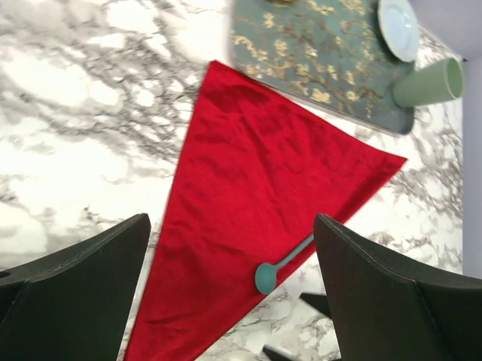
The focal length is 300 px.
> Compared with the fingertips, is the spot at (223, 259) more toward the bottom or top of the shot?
bottom
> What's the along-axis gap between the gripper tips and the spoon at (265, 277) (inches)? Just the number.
3.3
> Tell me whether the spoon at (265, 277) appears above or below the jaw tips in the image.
below
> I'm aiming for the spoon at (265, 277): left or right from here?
right
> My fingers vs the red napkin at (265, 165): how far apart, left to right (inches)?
right by 1.6
